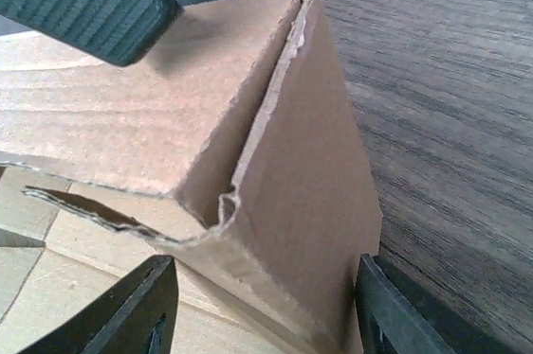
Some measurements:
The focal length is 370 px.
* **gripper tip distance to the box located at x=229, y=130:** 5.6 centimetres
